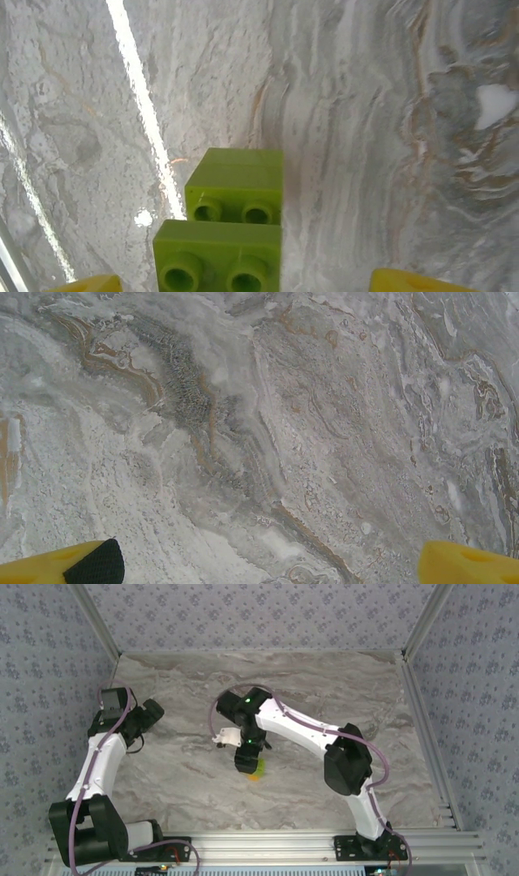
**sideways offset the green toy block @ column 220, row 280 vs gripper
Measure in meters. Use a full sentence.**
The left-right offset of the green toy block @ column 220, row 280 with respect to the end effector is 0.006 m left.

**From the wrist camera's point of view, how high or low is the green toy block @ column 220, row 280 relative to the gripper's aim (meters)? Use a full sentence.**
Looking through the wrist camera, the vertical separation between the gripper's forward line and the green toy block @ column 220, row 280 is 0.009 m up.

